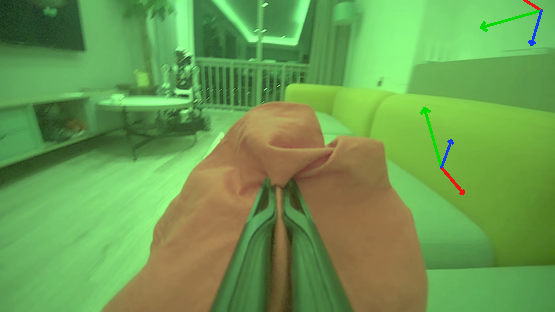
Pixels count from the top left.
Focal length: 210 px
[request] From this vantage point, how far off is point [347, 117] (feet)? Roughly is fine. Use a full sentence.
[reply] Point [347, 117] lies at roughly 7 feet from the camera.
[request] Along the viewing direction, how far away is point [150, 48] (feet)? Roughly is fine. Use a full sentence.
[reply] Judging by eye, point [150, 48] is 9 feet from the camera.
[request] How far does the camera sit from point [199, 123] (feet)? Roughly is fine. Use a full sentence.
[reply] The camera's distance to point [199, 123] comes out to 9 feet.
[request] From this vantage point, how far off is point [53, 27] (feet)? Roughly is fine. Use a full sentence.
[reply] Point [53, 27] is at a depth of 5 feet.
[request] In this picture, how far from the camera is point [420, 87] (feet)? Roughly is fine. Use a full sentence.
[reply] Point [420, 87] sits 5 feet from the camera.
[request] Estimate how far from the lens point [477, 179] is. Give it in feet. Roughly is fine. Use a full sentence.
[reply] Relative to the camera, point [477, 179] sits at a depth of 2 feet.
